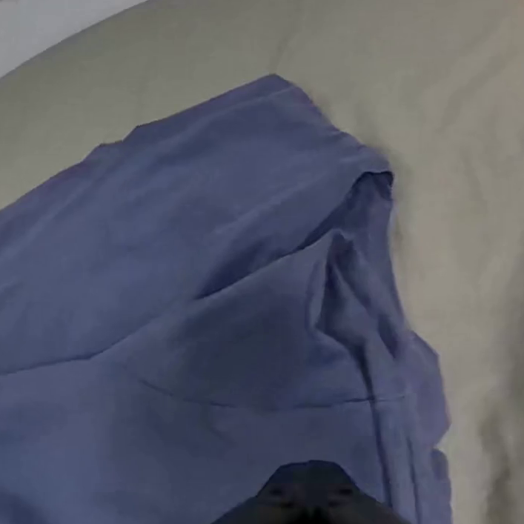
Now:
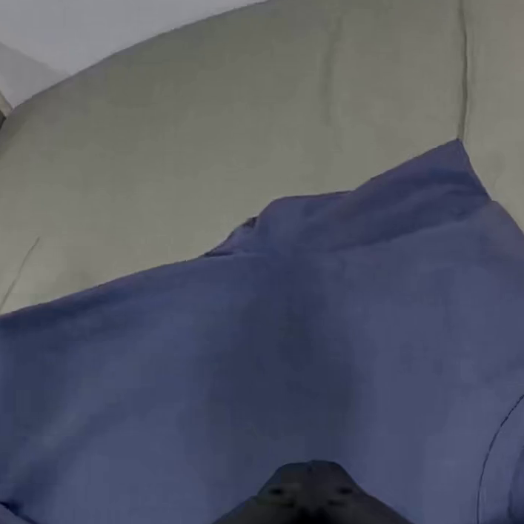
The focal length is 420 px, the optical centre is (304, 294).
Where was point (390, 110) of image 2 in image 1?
[197, 96]
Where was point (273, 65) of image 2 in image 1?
[110, 73]
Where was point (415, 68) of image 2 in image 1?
[233, 49]
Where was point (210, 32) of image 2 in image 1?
[70, 50]
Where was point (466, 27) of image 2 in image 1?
[297, 0]
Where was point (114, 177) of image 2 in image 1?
out of view
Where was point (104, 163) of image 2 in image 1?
out of view
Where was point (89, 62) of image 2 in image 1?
out of view
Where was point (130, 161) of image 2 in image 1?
out of view
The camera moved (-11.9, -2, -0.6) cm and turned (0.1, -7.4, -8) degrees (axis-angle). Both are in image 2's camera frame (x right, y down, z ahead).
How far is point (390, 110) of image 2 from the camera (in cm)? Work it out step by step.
In image 1: (197, 96)
Lens distortion: too large to triangulate
Depth ≈ 40.6 cm
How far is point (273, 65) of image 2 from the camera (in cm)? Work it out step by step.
In image 1: (110, 73)
Lens distortion: too large to triangulate
Depth ≈ 54.1 cm
